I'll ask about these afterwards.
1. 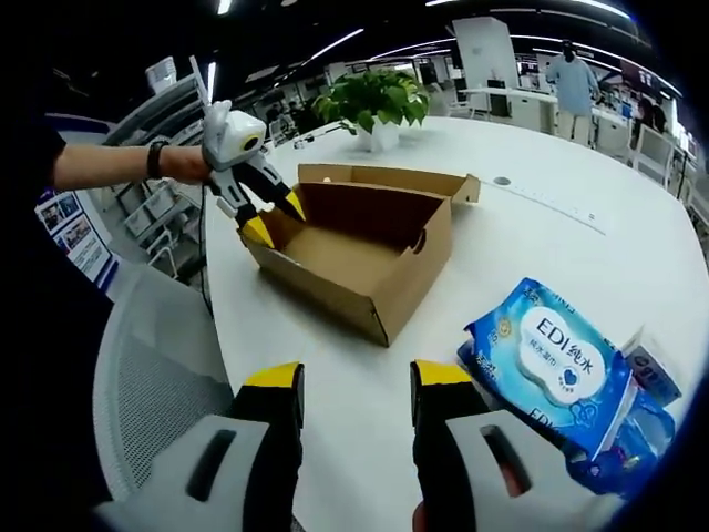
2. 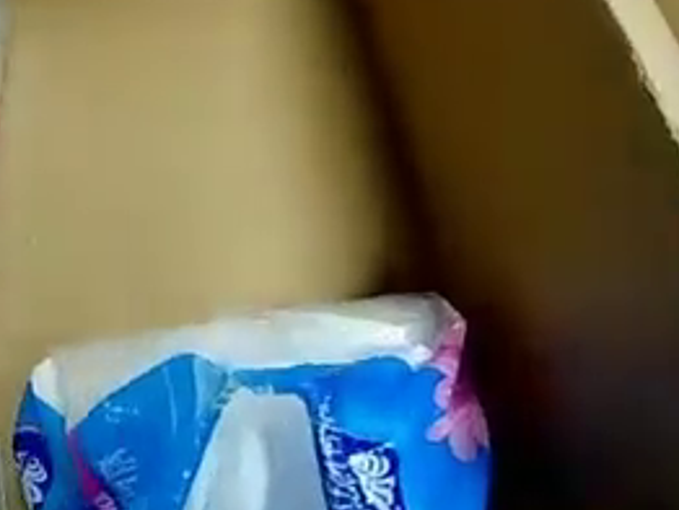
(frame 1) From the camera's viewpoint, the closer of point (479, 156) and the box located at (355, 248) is the box located at (355, 248).
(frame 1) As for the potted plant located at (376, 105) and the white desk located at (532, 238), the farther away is the potted plant.
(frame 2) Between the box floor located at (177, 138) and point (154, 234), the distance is 1.2 inches.
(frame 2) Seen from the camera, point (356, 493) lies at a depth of 2.9 inches.
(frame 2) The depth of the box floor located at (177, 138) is 5.7 inches.
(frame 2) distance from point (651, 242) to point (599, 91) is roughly 0.9 inches
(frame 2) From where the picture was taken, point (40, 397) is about 3.3 inches away.
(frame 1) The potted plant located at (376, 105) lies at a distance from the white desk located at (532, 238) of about 22.0 inches.
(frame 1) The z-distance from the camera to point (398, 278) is 7.8 inches.
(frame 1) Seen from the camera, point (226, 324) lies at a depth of 12.6 inches.
